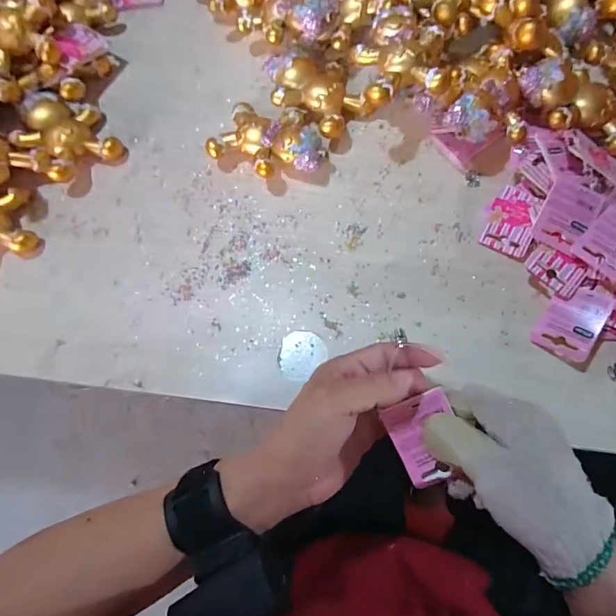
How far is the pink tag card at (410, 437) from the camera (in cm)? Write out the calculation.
Edges: (409, 398), (444, 481)
Physical size ~ 6.2 cm
Size in pixels = sqrt((444 - 409)**2 + (481 - 398)**2) = 90 px
Focal length ~ 420 px
Depth = focal length * physical size / size in pixels = 420 * 6.2 / 90 = 28.9 cm
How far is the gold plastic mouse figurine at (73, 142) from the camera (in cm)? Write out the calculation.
Edges: (8, 150), (127, 150)
Physical size ~ 12.2 cm
Size in pixels = 127 - 8 = 119 px
Depth = focal length * physical size / size in pixels = 420 * 12.2 / 119 = 43.1 cm
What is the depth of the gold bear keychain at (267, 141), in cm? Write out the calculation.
Edges: (232, 120), (328, 157)
Physical size ~ 10.2 cm
Size in pixels = sqrt((328 - 232)**2 + (157 - 120)**2) = 103 px
Depth = focal length * physical size / size in pixels = 420 * 10.2 / 103 = 41.6 cm
